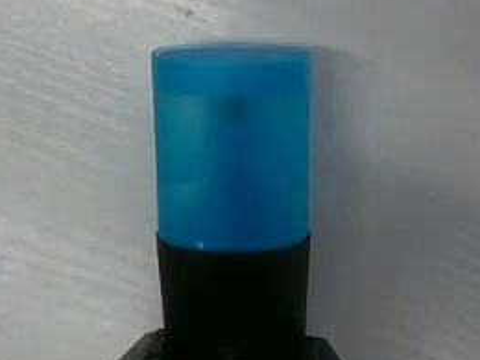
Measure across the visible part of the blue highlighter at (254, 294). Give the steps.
Physical size: about 2.6 cm
Opposite edges: (163, 294), (305, 294)
Size in the image = 305 - 163 = 142 px
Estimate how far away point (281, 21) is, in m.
0.135
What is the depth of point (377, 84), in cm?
13.9
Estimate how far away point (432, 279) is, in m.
0.153
